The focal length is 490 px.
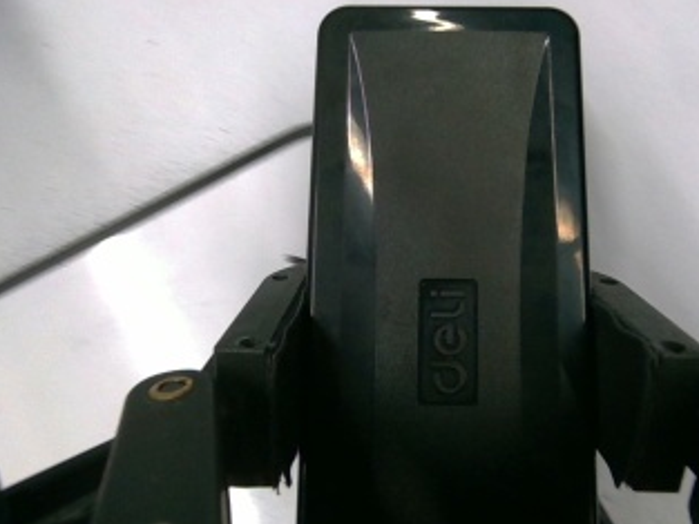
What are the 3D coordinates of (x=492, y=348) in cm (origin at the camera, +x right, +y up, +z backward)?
(2.2, -1.3, -7.4)

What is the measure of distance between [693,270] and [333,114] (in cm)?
9.6

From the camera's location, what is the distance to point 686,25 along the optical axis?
12.2cm

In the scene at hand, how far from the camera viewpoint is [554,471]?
7.1 cm

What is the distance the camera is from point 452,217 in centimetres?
7.6

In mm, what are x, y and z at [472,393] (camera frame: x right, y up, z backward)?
(19, -20, -73)

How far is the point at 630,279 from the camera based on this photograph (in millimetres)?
112

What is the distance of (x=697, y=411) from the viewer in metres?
0.058

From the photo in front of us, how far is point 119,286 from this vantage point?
11.7 cm

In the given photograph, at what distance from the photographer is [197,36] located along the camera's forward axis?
130 mm

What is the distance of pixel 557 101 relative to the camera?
0.076 m

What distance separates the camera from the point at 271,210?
4.64 inches

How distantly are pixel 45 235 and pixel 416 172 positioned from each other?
9.7cm

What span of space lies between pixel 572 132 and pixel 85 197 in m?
0.112

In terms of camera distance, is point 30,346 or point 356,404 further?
point 30,346

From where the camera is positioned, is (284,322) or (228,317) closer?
(284,322)

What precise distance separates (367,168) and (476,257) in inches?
0.88

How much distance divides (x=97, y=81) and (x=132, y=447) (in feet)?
0.367

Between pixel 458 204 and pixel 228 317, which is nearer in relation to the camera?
pixel 458 204

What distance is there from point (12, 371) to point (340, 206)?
0.091 m

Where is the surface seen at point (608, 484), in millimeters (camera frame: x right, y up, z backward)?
(56, -49, -101)
